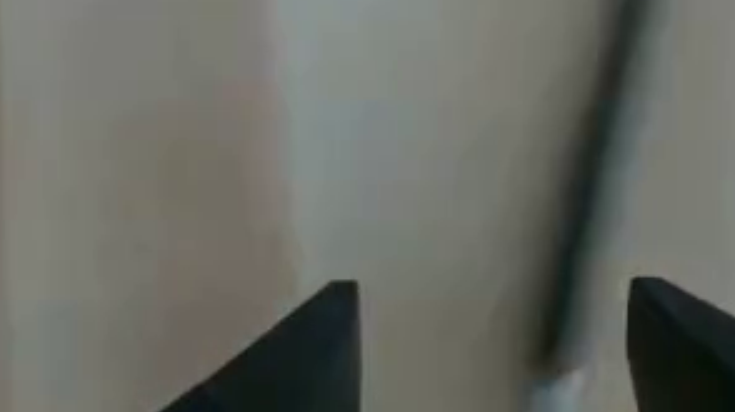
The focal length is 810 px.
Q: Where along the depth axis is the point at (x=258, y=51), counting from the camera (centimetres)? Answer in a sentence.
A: The distance between the lens and the point at (x=258, y=51) is 12.9 cm.
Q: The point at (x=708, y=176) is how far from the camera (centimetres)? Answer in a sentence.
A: The camera sees the point at (x=708, y=176) at a depth of 12.3 cm.
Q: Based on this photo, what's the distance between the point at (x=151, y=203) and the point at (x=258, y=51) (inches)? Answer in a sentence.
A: Measured point to point, the point at (x=151, y=203) and the point at (x=258, y=51) are 1.1 in apart.
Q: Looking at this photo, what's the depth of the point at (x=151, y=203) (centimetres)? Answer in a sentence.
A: In this image, the depth of the point at (x=151, y=203) is roughly 12.8 cm.
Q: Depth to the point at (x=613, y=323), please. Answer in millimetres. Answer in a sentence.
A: From the viewpoint of this photo, the point at (x=613, y=323) is 122 mm away.
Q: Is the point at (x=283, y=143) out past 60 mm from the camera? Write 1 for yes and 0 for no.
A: 1
